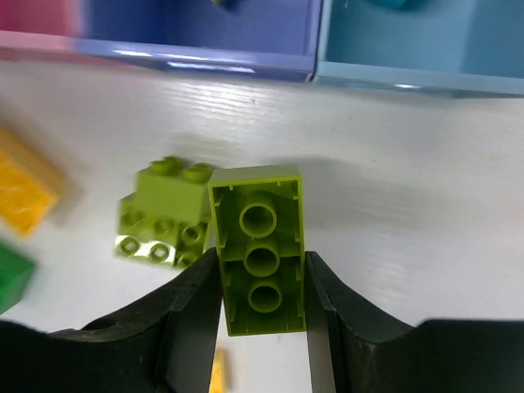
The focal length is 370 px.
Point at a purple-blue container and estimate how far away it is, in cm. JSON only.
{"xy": [262, 35], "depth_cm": 17.3}
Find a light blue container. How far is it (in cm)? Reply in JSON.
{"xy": [489, 42], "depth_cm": 14.9}
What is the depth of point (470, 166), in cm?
18.6
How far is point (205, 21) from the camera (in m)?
0.173
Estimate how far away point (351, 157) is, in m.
0.189
